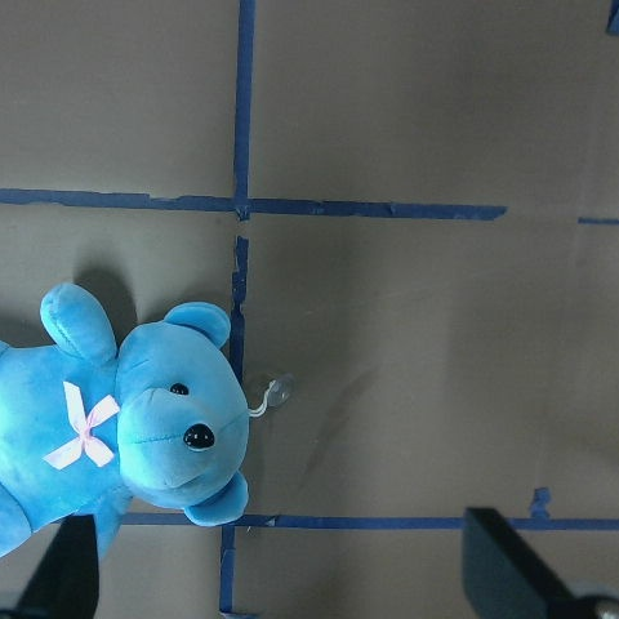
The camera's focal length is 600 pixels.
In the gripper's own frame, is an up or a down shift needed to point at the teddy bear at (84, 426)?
down
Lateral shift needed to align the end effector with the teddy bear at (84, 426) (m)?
left: 0.104
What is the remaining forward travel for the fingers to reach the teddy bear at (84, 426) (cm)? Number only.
21.6
